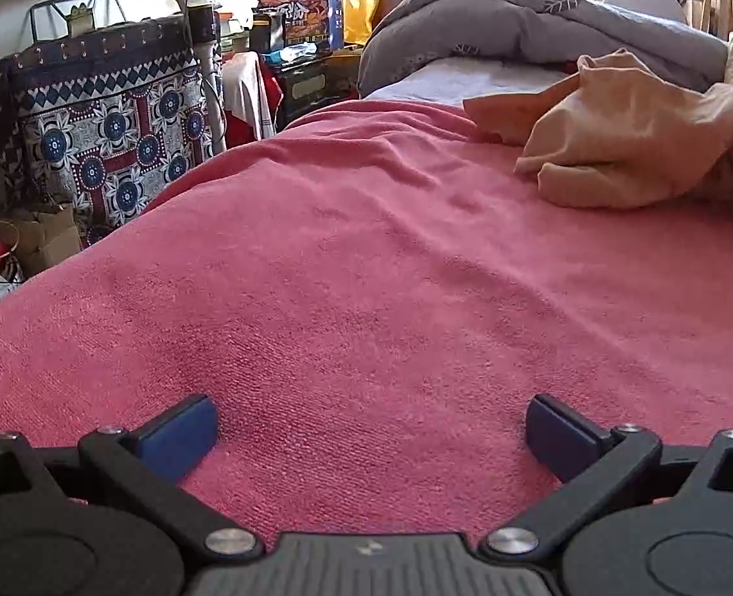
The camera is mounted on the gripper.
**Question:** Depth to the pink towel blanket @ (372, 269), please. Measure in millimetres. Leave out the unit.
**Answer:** 215

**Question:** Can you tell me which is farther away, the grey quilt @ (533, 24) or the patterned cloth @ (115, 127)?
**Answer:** patterned cloth

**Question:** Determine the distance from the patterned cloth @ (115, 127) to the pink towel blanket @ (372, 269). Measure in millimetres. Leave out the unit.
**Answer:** 1130

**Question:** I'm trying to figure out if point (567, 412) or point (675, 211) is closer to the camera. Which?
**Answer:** point (567, 412)

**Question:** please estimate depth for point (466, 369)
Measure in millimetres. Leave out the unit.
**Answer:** 164

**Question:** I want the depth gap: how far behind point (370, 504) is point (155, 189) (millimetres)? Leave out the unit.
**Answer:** 1114

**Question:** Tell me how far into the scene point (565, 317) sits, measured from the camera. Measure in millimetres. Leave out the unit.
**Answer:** 189

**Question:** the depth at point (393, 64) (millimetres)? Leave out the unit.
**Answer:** 894

